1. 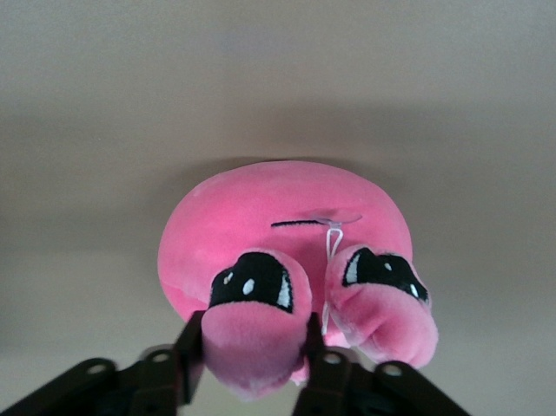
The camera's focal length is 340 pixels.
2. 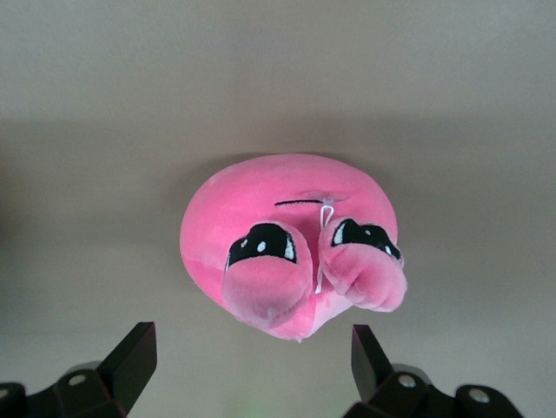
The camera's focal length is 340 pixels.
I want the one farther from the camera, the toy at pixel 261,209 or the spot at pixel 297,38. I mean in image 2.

Farther: the spot at pixel 297,38

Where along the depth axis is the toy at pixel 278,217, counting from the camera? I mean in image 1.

About 19.1 cm from the camera.

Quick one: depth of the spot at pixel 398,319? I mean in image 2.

Roughly 42.9 cm.

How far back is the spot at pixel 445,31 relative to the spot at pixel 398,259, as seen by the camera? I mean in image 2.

Roughly 9.7 cm.

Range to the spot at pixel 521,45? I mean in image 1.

26.6 cm from the camera.

